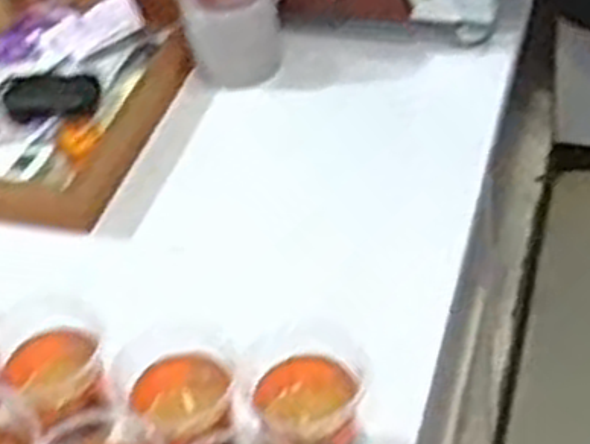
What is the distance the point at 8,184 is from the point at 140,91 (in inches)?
6.11

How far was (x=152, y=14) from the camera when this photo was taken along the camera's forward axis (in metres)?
1.235

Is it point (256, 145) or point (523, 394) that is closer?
point (256, 145)

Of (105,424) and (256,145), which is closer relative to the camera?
(105,424)

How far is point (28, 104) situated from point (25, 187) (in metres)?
0.091

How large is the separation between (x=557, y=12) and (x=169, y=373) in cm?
143.4

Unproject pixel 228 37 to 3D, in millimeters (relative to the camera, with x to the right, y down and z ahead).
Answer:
(-66, -186, 1149)

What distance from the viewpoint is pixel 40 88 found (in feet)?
3.558

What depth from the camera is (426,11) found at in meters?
1.144

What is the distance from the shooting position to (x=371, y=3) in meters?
1.160

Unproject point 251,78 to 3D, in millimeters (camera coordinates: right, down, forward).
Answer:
(-44, -148, 1176)

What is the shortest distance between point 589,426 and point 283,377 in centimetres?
183.6

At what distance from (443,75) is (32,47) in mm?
434

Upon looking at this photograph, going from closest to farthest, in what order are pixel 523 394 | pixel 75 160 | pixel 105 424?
pixel 105 424 < pixel 75 160 < pixel 523 394

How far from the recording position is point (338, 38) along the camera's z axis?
46.81 inches

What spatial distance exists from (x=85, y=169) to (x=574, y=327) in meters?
1.631

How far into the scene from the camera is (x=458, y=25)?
1.142m

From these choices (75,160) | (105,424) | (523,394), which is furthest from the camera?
(523,394)

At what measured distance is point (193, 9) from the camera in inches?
44.61

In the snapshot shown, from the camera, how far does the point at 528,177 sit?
6.915ft

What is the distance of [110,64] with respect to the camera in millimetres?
1153

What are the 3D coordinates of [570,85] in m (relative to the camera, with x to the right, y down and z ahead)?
(0.529, -0.261, 2.158)
